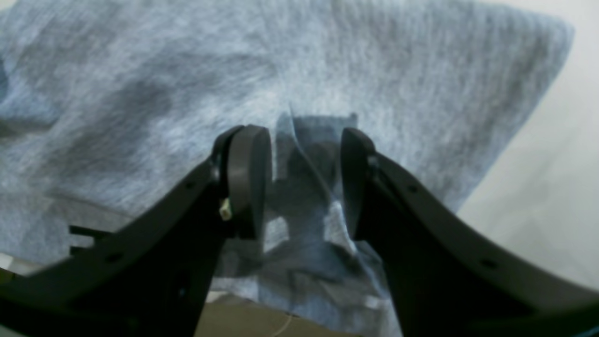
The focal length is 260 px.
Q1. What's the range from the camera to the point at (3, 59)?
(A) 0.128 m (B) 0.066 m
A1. (A) 0.128 m

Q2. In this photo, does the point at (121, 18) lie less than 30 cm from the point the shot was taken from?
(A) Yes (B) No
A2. (A) Yes

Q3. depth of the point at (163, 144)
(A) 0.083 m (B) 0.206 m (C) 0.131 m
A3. (C) 0.131 m

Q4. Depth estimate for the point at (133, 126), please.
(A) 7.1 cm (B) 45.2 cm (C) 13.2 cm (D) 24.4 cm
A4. (C) 13.2 cm

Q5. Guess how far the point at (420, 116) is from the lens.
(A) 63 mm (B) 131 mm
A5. (B) 131 mm

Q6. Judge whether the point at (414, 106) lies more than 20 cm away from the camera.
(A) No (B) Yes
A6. (A) No

